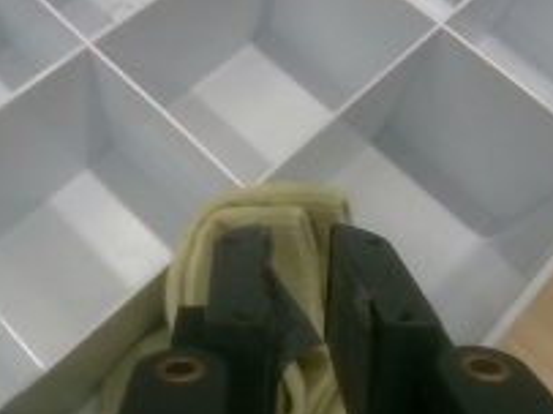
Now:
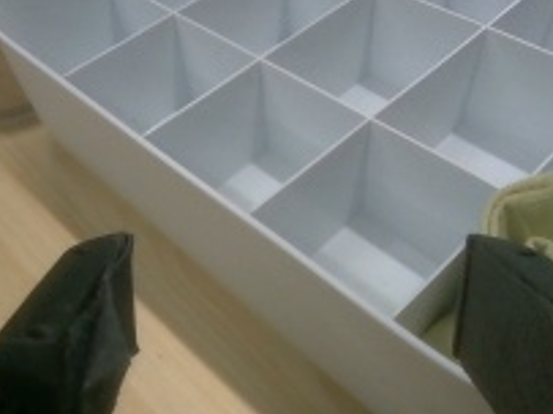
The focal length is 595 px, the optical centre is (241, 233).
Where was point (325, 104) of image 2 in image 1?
[38, 9]
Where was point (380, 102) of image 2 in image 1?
out of view
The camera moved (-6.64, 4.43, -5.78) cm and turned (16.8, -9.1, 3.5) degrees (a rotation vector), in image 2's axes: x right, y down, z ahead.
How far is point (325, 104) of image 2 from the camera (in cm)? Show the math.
Match in image 1: (38, 9)
Lens distortion: small
Corrected for the turn = (38, 9) rotated by (-16.8, 9.1, -3.5) degrees = (141, 207)
Disparity in x = 141 - 325 = -184 px
Pixels from centre = 141 - 241 = -100 px
Depth = (focal length * move right - pixels from centre * move ahead) / disparity = (595 * (-6.64) - (-100) * (-5.78)) / (-184) = (-3950.8 - 578) / (-184) = -4528.8 / (-184) = 24.6 cm
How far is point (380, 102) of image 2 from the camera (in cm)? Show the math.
Match in image 1: out of view, so can't triangulate
Depth ~ 31.7 cm
